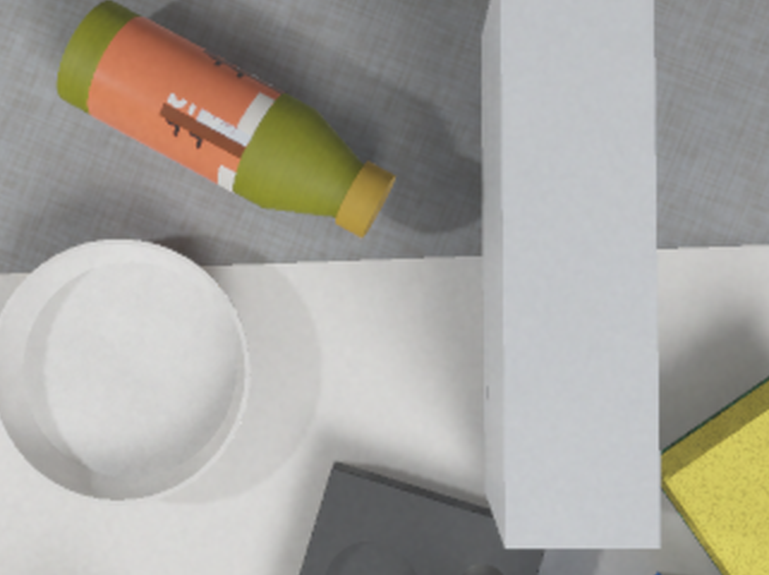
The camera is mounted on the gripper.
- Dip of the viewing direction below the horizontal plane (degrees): 88
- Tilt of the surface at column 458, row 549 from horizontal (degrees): 0
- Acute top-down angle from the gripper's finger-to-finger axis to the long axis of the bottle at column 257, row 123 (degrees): 28
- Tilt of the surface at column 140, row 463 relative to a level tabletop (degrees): 2
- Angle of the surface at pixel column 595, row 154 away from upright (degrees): 90
